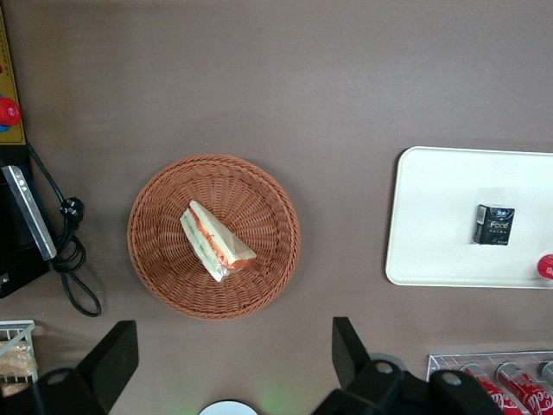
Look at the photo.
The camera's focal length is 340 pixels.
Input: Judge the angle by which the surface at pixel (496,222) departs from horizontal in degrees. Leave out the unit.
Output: 2
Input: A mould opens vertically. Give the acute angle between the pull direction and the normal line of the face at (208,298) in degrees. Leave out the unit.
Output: 48
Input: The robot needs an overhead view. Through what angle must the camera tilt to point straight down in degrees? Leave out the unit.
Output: 10
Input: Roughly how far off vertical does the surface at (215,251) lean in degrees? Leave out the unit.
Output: 53
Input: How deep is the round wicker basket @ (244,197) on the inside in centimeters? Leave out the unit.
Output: 4.7
